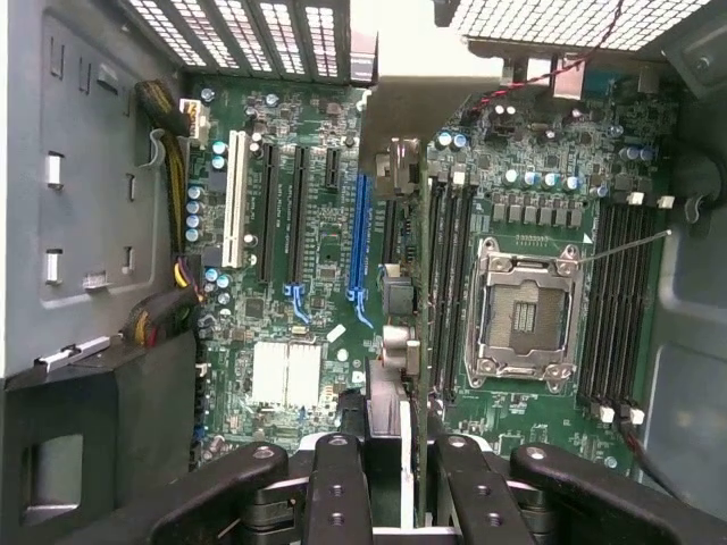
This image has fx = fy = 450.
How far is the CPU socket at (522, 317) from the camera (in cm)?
30.7
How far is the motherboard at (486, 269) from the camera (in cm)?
30.3
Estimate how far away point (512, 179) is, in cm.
29.0
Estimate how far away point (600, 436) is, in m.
0.311
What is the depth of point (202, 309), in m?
0.298
